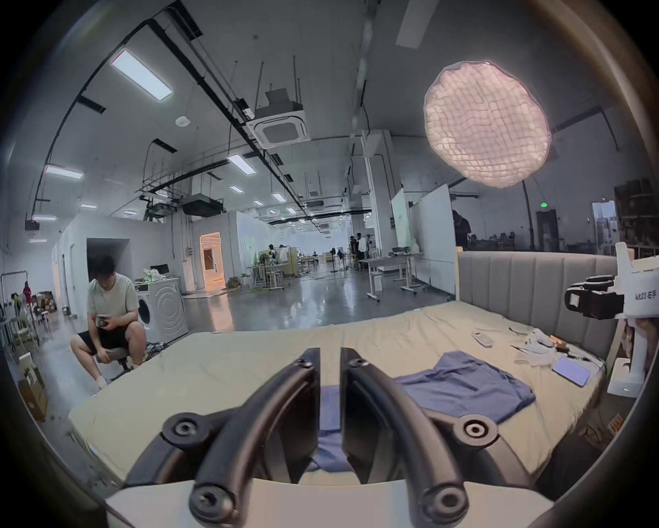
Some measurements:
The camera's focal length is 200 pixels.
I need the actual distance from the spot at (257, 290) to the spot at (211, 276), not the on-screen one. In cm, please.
Roughly 254.5 centimeters in a straight line.

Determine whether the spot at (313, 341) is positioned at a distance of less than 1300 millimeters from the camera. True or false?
true

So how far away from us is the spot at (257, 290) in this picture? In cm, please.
Approximately 584.1 centimeters.

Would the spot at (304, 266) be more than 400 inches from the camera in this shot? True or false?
false

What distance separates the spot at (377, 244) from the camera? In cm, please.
Around 635.9 centimeters.

